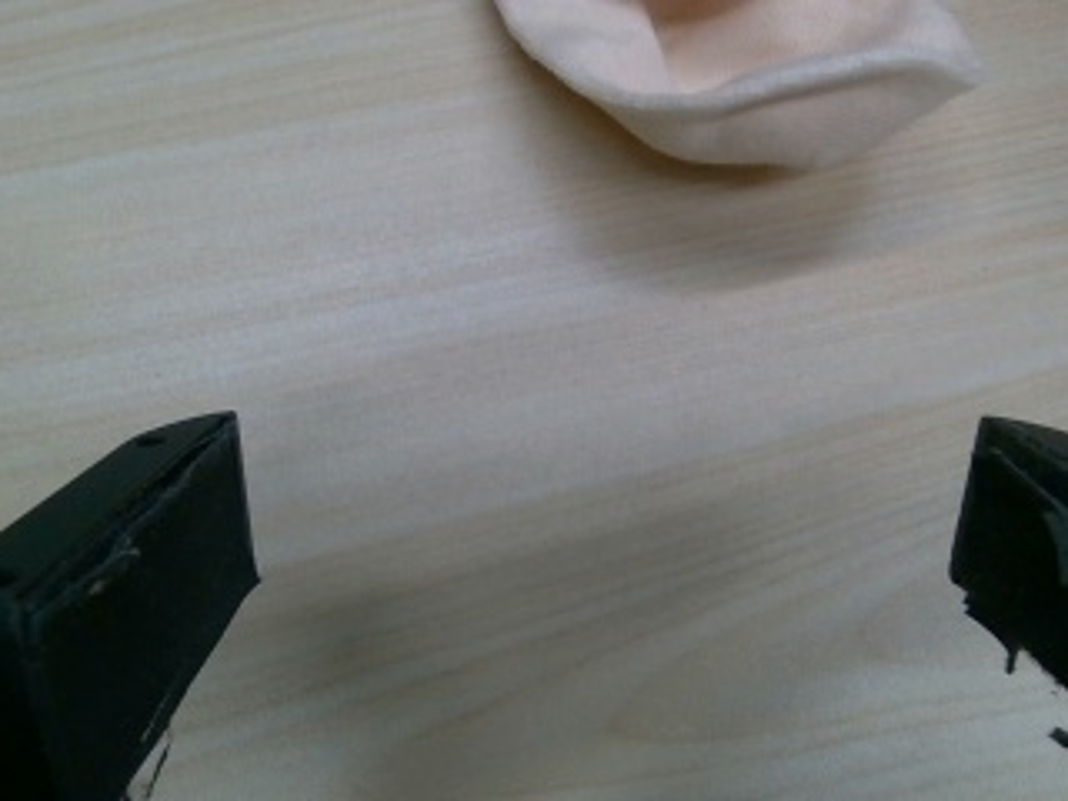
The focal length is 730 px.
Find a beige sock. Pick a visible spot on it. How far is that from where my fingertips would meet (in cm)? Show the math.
Where the fingertips would meet: pixel (599, 442), depth ≈ 11.2 cm
Beige sock: pixel (742, 81), depth ≈ 11.2 cm
Ahead = object depth − fingertip depth = 11.2 − 11.2 = 0.0 cm
Right of the fingertips ≈ 2.2 cm
Down from the fingertips ≈ -5.6 cm
Straight-line distance = √(ahead² + right² + down²) = √(0.0² + 2.2² + (-5.6)²) = 6.0 cm
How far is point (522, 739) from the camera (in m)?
0.113
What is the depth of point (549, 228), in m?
0.136
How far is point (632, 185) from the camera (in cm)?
14.0
